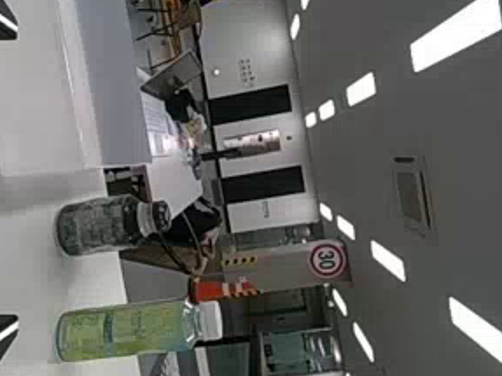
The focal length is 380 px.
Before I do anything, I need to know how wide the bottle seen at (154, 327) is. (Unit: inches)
2.1 inches
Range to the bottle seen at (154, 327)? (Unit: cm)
41.5 centimetres
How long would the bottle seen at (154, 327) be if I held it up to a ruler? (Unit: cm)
18.7 centimetres
